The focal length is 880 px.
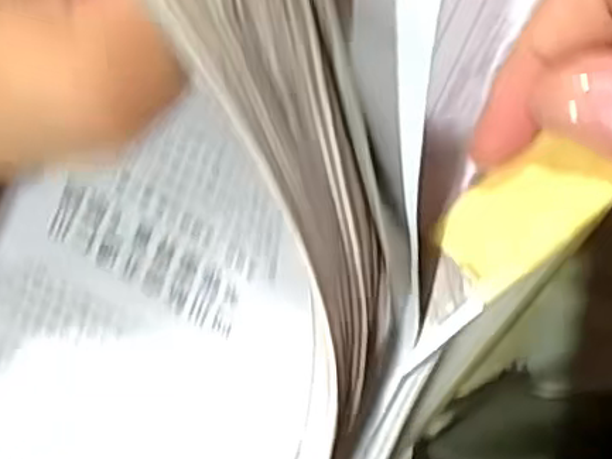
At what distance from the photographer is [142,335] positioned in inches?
7.57

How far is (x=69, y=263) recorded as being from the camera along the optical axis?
0.196m

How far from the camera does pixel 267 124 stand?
0.119 metres

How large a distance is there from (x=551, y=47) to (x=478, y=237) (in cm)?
4.0

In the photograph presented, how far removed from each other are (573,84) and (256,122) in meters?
0.061

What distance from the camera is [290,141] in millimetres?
123

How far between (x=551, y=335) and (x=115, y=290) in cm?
21.6

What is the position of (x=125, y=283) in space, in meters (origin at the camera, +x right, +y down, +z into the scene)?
(-0.039, 0.012, 0.192)

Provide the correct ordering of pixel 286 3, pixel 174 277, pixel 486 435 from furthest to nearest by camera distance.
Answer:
pixel 486 435
pixel 174 277
pixel 286 3

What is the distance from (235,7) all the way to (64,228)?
10.0cm

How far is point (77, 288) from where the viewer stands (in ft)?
0.643

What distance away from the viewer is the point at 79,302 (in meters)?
0.197

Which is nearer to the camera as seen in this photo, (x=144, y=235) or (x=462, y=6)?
(x=462, y=6)

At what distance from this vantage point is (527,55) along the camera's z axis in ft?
0.489

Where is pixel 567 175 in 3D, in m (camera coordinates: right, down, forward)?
(0.048, -0.010, 0.158)

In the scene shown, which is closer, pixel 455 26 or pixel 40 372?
pixel 455 26

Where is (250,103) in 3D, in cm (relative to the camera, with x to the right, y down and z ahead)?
(-0.7, -1.7, 11.6)

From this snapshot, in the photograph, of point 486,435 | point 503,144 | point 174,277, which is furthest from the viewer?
point 486,435

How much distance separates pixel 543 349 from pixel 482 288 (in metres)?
0.199

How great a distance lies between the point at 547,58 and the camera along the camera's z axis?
14.8cm

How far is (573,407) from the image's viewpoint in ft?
1.123

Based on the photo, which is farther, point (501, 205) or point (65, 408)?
point (65, 408)
